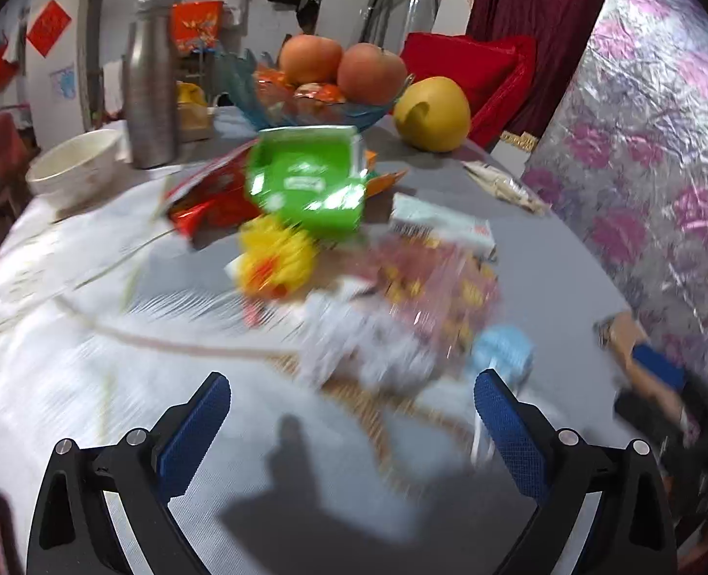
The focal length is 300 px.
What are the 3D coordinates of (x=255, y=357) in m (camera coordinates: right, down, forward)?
(-0.055, 0.039, 0.159)

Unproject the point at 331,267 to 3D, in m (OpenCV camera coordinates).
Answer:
(-0.013, -0.012, 0.179)

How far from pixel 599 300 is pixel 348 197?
0.335m

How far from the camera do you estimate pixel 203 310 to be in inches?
6.73

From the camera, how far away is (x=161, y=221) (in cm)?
21.4

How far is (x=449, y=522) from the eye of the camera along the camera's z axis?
115 mm

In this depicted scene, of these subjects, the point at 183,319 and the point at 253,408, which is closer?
the point at 253,408

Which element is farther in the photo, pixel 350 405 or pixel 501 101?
pixel 501 101

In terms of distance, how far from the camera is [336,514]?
112mm

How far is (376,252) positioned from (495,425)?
4.93 inches

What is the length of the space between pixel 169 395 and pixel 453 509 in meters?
0.164

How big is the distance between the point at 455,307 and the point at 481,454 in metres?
0.091

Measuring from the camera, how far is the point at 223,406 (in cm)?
9.9

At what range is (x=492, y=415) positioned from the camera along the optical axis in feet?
0.301

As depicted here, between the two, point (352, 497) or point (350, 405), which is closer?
point (352, 497)

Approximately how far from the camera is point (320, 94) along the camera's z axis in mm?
300

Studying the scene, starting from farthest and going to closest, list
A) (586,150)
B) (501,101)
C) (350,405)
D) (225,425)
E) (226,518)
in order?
(501,101), (586,150), (350,405), (225,425), (226,518)

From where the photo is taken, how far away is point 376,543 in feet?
0.342

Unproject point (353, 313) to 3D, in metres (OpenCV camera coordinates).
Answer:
(0.000, 0.013, 0.146)

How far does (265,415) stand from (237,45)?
231.4 centimetres

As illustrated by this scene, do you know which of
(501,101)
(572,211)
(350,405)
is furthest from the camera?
(501,101)

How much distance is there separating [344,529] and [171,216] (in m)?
0.232

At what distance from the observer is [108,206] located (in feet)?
0.695
